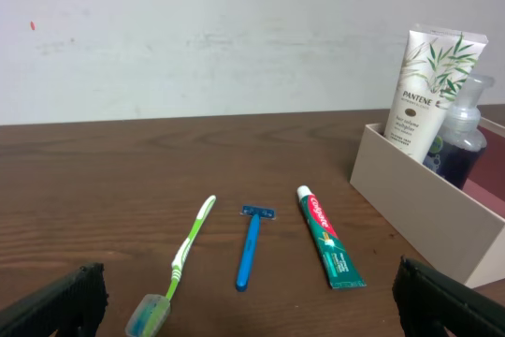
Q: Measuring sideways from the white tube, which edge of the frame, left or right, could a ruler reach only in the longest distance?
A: left
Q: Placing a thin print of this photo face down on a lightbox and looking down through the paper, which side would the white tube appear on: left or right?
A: left
